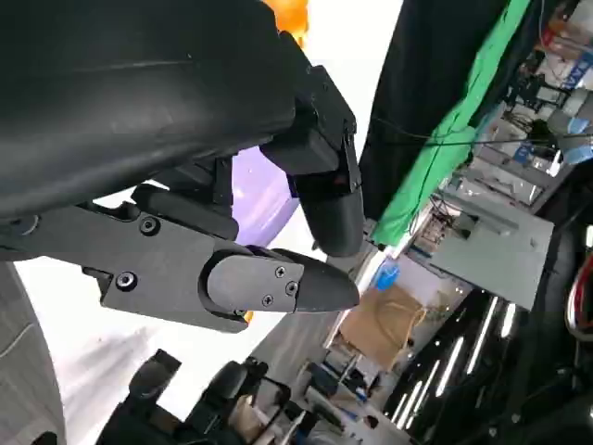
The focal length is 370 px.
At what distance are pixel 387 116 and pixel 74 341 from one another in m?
0.720

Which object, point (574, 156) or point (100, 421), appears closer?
point (100, 421)

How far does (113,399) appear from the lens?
38.2 centimetres

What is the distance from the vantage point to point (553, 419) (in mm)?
2965

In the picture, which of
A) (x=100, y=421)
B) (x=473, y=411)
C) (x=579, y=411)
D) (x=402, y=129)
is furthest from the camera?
(x=473, y=411)

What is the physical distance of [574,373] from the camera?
3224 millimetres

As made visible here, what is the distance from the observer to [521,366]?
12.290 ft

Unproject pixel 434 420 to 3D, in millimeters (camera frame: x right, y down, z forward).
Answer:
(1788, 2661, 4876)

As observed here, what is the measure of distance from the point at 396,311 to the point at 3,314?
1.232 m

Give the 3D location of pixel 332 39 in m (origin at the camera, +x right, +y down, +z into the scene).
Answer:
(0.033, -0.199, 0.389)

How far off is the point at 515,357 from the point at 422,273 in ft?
8.580

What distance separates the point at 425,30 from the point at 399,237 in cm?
52.2

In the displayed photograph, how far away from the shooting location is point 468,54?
68.5cm

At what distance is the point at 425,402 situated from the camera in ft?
17.068

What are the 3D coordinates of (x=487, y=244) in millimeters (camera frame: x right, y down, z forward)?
(691, 76, 1347)

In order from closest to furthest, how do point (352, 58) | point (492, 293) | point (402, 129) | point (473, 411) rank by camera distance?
point (352, 58) → point (402, 129) → point (492, 293) → point (473, 411)

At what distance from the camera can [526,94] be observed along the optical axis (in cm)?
106.0

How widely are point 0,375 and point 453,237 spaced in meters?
1.536

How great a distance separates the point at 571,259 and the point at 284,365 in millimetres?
3622

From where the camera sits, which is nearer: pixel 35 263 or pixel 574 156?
pixel 35 263

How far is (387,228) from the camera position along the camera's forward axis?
0.973 metres

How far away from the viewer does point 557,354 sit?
3686 mm

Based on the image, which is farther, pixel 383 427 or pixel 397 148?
pixel 383 427
